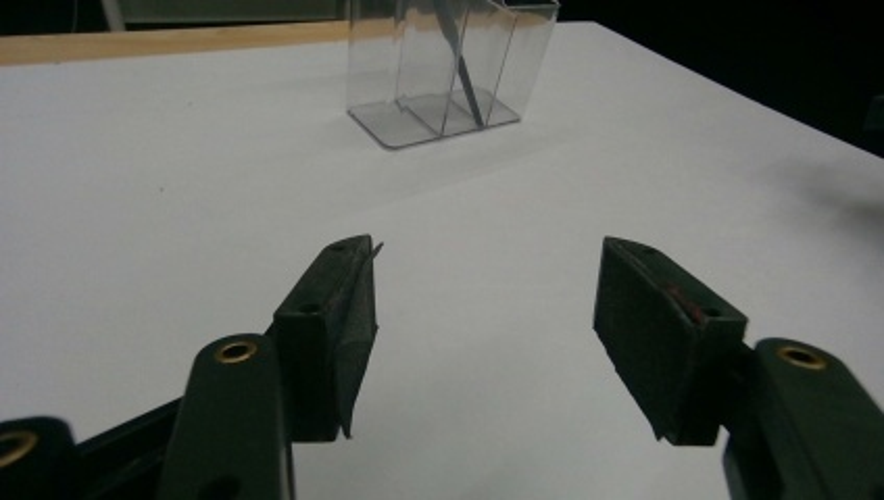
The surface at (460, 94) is 3.2 cm above the tabletop.
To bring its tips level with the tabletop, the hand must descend 7.5 cm.
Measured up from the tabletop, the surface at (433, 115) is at 2.0 cm.
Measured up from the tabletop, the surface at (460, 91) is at 3.5 cm.
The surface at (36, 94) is 0.0 cm above the tabletop.
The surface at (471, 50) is 6.1 cm above the tabletop.
